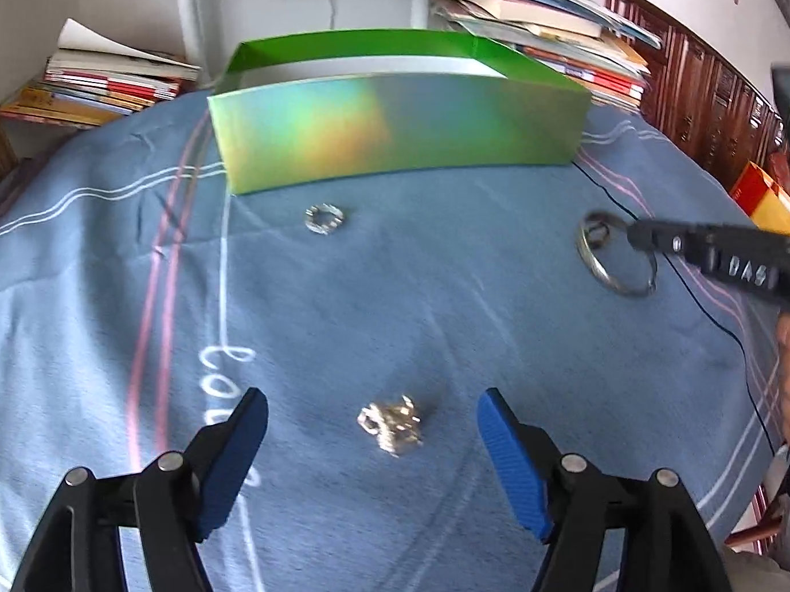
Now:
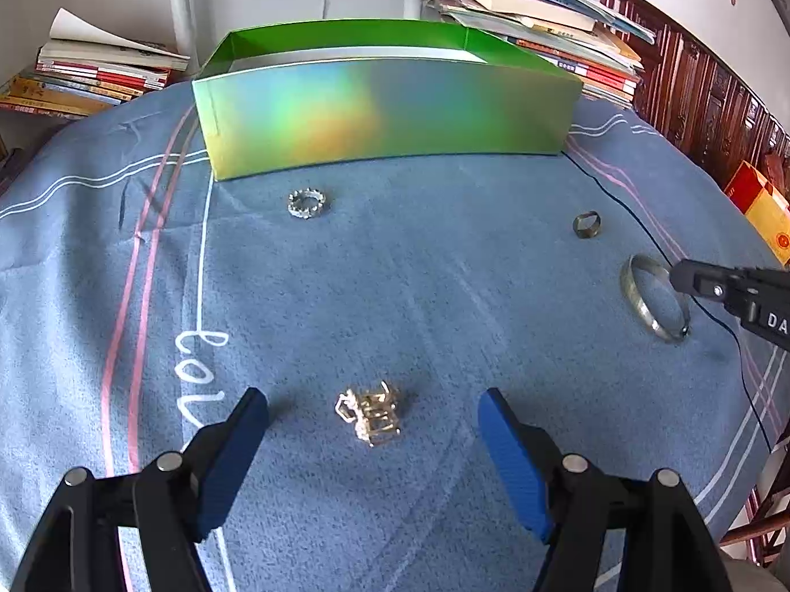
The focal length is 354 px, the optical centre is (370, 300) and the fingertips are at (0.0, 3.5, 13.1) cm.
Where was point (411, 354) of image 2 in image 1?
[431, 368]
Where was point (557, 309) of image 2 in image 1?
[570, 322]
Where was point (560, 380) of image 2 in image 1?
[572, 391]
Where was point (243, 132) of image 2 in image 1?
[260, 147]
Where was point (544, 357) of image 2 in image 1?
[557, 369]
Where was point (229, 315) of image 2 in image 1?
[253, 331]
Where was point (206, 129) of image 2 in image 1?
[223, 144]
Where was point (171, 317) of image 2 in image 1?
[195, 333]
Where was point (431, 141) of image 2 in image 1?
[445, 155]
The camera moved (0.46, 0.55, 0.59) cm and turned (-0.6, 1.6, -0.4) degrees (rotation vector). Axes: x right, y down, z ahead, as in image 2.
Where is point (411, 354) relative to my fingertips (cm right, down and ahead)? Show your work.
In image 1: (431, 368)
Lens distortion: too large to triangulate
Depth by eye ≈ 14.0 cm
Right of the camera = (x - centre x) × depth / focal length = (411 - 370) × 14.0 / 354 = 1.6 cm
Down from the camera = (y - centre y) × depth / focal length = (354 - 300) × 14.0 / 354 = 2.1 cm
Offset = (right, down, depth) - fingertips = (1.6, 2.1, 14.0) - (0.0, 3.5, 13.1) = (1.6, -1.4, 0.9) cm
Is that point where the fingertips would close? maybe
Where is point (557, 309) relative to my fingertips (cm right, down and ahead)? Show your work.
In image 1: (570, 322)
Lens distortion: too large to triangulate
Depth by eye ≈ 15.6 cm
Right of the camera ≈ 9.2 cm
Down from the camera ≈ 0.5 cm
Offset = (right, down, depth) - fingertips = (9.2, 0.5, 15.6) - (0.0, 3.5, 13.1) = (9.2, -3.0, 2.5) cm
Is that point where the fingertips would close? no
